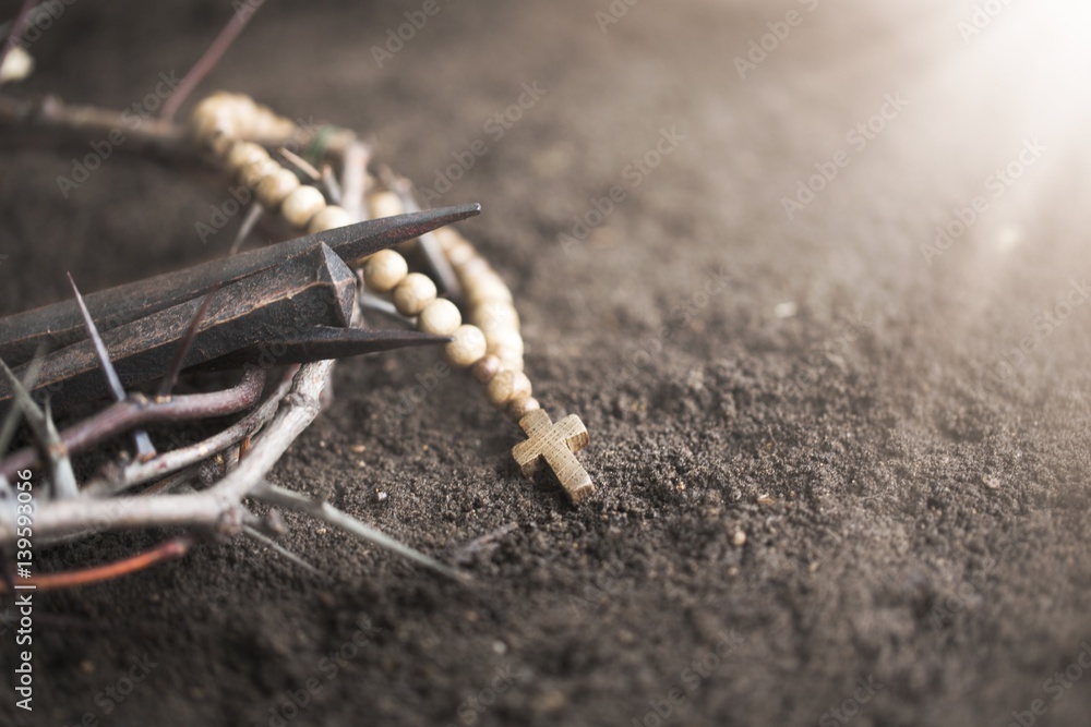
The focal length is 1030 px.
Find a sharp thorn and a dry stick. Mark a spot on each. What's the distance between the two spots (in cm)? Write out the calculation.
Sharp thorn: at (111, 373), depth: about 18.1 cm
Dry stick: at (199, 448), depth: about 19.2 cm
Offset in the image plane: about 1.8 cm
Depth offset = 19.2 - 18.1 = 1.1 cm
Straight-line distance = sqrt(offset in the image plane^2 + depth offset^2) = sqrt(1.8^2 + 1.1^2) = 2.1 cm
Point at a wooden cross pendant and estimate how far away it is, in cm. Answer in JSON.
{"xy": [555, 451], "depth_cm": 21.5}
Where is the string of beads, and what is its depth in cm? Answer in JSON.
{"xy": [391, 268], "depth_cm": 21.7}
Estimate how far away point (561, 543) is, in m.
0.203
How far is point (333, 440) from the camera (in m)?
0.235
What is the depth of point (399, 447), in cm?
23.3
